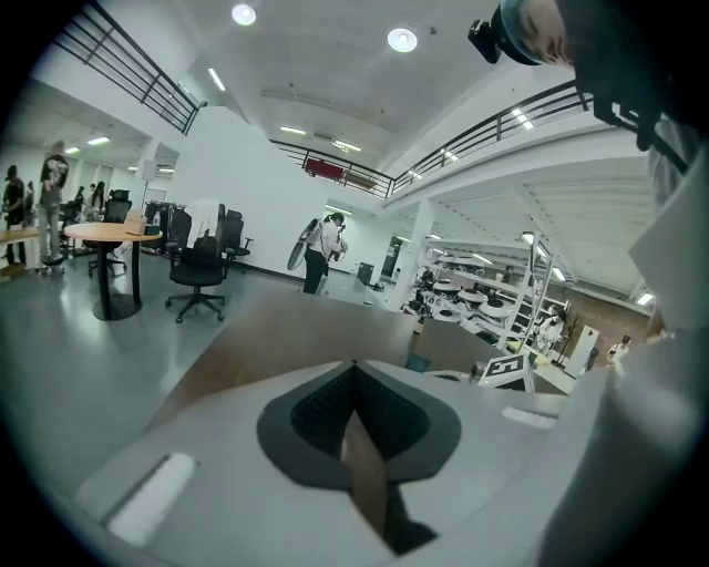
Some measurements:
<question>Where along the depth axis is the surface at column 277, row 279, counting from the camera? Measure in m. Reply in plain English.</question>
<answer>It's about 3.35 m away.</answer>
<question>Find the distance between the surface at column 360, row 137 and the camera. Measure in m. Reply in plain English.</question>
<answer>Roughly 5.85 m from the viewpoint.</answer>
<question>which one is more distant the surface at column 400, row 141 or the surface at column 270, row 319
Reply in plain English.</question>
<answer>The surface at column 400, row 141.</answer>
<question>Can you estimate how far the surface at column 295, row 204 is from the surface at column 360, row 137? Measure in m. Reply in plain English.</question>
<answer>They're about 5.36 m apart.</answer>
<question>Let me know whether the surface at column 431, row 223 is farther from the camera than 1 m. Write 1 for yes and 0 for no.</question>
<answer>1</answer>
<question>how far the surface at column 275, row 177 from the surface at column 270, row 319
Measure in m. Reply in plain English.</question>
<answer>Somewhere around 3.67 m.</answer>
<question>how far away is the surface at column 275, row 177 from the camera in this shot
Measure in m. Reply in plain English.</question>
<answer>It's roughly 2.99 m from the lens.</answer>
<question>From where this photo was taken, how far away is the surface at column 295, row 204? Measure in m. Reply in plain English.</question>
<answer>About 3.27 m from the camera.</answer>
